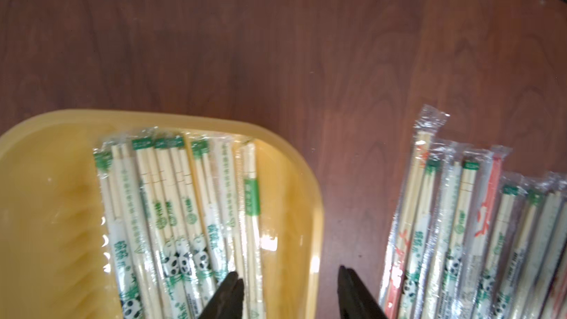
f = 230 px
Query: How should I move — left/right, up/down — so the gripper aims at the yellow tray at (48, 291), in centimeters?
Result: left: 15.6 centimeters and down: 5.8 centimeters
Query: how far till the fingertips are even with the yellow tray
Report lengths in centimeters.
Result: approximately 2.9 centimeters
